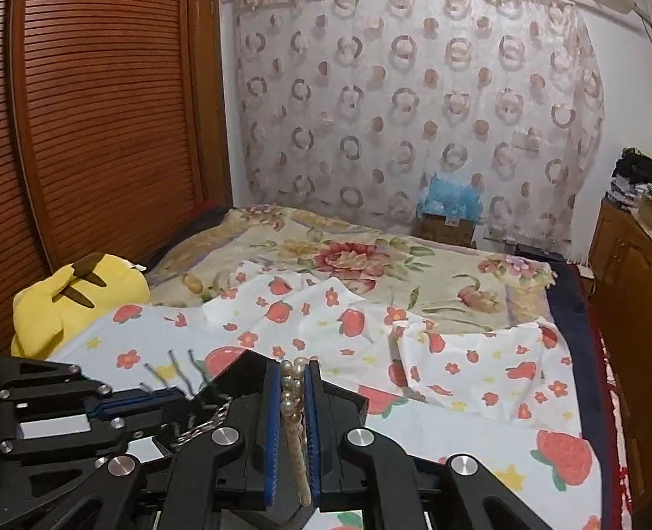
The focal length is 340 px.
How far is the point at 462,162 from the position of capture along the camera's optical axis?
5.910 ft

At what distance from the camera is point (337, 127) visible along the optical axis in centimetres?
195.8

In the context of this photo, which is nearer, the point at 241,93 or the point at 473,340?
the point at 473,340

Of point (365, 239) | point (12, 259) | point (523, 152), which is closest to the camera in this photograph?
point (12, 259)

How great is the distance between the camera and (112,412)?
0.133 meters

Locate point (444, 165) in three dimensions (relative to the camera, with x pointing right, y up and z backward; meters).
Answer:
(0.717, 0.599, -1.855)

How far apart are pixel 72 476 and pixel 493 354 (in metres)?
0.824

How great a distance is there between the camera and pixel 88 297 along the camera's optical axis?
2.009 feet

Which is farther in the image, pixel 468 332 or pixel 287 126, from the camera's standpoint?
pixel 287 126

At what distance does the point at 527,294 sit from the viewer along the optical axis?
3.289 feet

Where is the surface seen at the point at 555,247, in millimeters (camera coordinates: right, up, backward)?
(1417, 131, -1708)

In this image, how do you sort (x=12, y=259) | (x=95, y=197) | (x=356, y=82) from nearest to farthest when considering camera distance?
(x=12, y=259) → (x=95, y=197) → (x=356, y=82)

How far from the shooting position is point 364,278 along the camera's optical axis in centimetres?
109.0

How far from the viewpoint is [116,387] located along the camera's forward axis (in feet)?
1.033

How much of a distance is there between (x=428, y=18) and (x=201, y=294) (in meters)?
1.861

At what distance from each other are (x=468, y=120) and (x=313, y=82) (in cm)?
95.4

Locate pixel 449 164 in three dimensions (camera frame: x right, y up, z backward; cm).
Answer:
(74.2, 60.1, -184.4)

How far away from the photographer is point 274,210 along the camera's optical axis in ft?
4.812

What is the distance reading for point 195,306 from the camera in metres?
0.886

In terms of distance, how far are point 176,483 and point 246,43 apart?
2.406 meters

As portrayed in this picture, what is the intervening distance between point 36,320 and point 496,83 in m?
2.182

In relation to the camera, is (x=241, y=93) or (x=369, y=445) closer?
(x=369, y=445)

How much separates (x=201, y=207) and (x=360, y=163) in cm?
106.7
